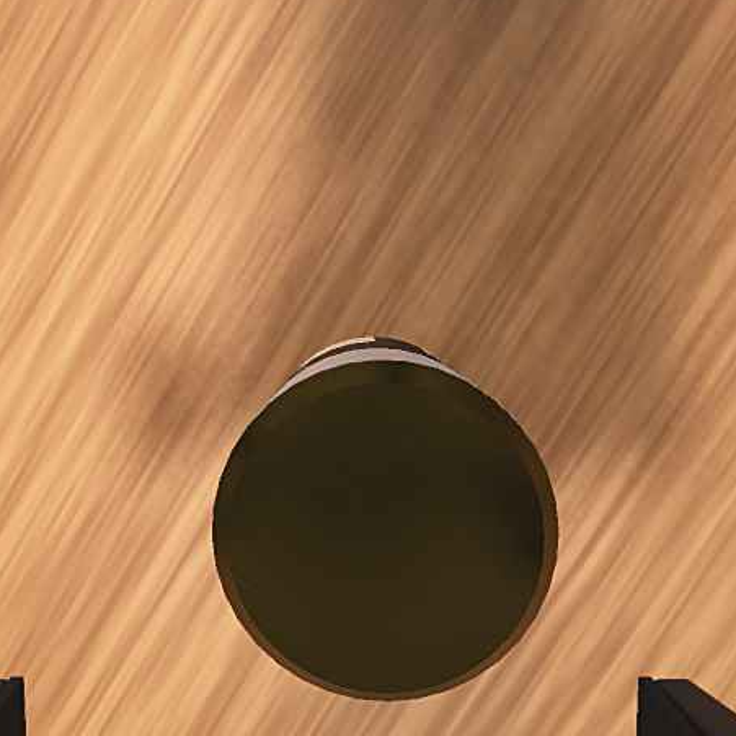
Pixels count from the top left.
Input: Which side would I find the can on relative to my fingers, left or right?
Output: Right, as far as I can tell.
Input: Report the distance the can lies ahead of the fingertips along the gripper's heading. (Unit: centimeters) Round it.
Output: About 4 centimeters along the axis.
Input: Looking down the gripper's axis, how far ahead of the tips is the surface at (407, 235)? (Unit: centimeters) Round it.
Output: Close to 15 centimeters.
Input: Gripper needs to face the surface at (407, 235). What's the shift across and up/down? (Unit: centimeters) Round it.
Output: The move is 3 centimeters right and 8 centimeters up.
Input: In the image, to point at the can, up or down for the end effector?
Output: Looks like up.
